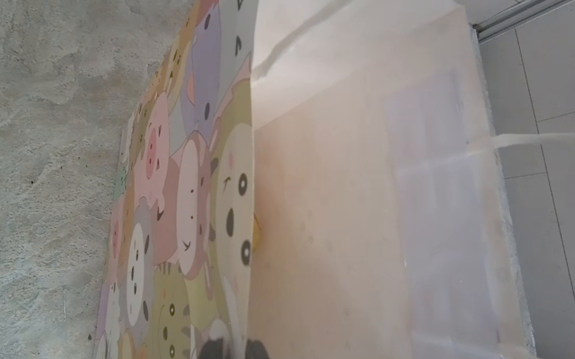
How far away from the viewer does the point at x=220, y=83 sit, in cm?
Estimated at 11.3 cm.
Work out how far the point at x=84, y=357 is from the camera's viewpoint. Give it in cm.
Maybe 27.6 cm.
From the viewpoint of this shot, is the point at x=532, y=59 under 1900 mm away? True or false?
true
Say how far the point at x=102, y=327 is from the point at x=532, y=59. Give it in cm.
approx 92.0 cm
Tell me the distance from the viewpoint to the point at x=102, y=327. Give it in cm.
Maybe 25.1 cm.
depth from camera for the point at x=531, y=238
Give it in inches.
Estimated at 31.3 in.
